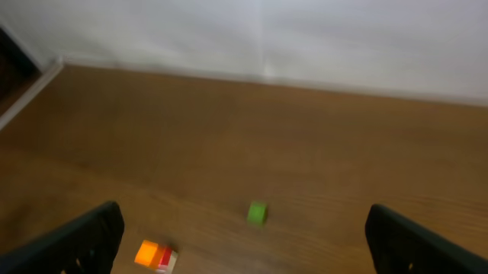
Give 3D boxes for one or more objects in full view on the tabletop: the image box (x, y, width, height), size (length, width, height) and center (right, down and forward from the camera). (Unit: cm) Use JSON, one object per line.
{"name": "green cube", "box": [247, 202, 20, 23], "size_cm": [3.1, 3.0, 2.5], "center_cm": [2.4, 13.4, 43.6]}

